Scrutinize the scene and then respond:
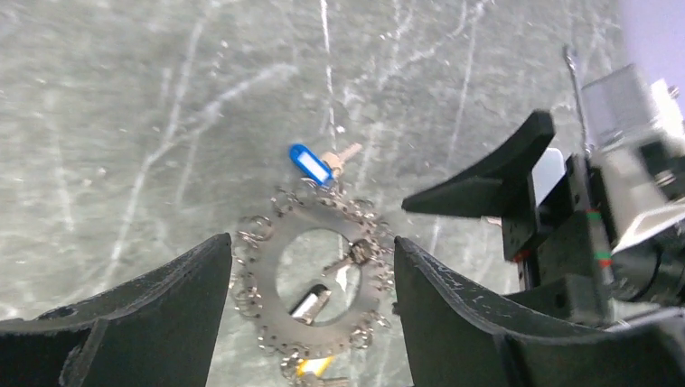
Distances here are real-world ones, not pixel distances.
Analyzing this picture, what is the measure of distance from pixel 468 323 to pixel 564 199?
7.91 inches

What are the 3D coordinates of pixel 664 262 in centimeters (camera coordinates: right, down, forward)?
(17.6, 3.8, 21.7)

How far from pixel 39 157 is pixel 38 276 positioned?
8.0 cm

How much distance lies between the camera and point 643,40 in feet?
2.358

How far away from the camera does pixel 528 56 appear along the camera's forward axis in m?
0.548

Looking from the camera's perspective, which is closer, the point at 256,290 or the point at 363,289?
the point at 256,290

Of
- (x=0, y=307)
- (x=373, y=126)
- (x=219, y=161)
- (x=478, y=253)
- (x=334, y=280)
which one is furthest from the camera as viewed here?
(x=478, y=253)

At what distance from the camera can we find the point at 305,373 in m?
0.331

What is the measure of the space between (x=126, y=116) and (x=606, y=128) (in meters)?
0.299

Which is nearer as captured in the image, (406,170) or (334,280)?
(334,280)

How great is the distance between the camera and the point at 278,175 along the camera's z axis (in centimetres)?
34.0

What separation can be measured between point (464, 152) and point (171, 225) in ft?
1.079

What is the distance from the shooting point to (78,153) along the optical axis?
0.266 m

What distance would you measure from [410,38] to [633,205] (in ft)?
1.055

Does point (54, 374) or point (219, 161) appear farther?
point (219, 161)

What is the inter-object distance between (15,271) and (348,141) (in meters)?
0.277

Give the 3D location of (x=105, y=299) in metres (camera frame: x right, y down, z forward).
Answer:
(-0.052, 0.023, 0.083)

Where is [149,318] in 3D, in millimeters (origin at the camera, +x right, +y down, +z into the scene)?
(-40, 26, 79)

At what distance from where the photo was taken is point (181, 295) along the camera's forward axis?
95 mm

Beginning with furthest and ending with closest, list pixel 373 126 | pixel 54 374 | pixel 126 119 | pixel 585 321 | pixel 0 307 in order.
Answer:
pixel 373 126 → pixel 126 119 → pixel 0 307 → pixel 585 321 → pixel 54 374

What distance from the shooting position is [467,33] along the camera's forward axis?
490 mm

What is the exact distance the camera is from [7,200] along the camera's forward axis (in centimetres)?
24.3

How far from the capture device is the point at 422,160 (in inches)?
16.77
